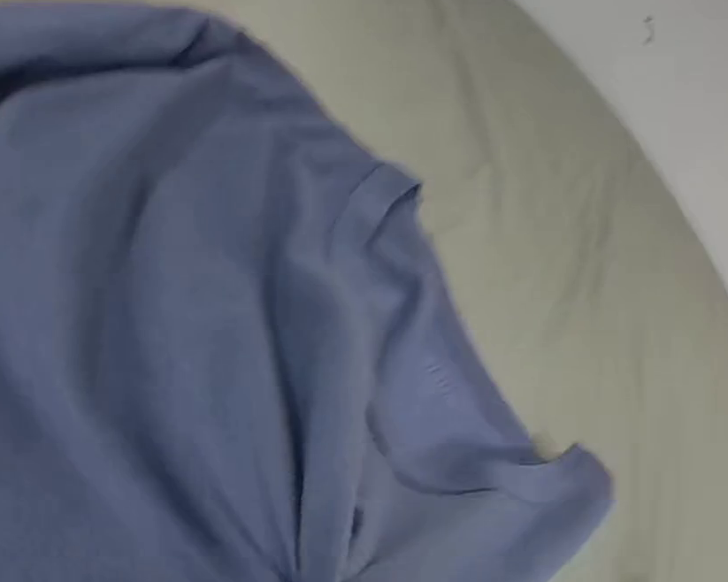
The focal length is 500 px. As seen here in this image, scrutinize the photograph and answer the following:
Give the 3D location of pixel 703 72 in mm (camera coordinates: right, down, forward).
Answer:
(643, -442, 780)

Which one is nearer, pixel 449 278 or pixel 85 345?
pixel 85 345

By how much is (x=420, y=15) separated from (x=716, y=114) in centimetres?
66.9

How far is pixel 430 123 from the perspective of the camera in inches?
15.32

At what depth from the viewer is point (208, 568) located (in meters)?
0.143

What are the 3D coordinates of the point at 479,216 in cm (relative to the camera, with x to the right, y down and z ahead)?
(8.3, -5.5, 35.9)

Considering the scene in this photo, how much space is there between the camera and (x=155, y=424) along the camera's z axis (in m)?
0.155

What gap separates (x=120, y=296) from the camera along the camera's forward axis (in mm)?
170

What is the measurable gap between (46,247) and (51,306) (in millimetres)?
24

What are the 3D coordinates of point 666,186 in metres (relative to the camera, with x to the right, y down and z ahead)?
(0.631, -0.242, 0.940)

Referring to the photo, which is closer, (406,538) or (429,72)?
(406,538)

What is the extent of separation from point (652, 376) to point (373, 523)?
38.3 centimetres

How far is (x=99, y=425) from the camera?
14.8cm

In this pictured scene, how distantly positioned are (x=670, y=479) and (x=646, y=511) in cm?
7.8

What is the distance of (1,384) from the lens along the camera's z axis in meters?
0.139

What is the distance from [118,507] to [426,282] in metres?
0.175

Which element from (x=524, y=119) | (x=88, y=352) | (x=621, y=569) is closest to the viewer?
(x=88, y=352)

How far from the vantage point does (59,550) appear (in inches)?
4.99

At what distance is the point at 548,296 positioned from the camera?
368 millimetres

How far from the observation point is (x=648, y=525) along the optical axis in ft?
1.065

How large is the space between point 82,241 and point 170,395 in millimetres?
69

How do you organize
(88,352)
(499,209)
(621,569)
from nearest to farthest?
(88,352) < (621,569) < (499,209)

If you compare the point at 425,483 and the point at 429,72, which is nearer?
the point at 425,483
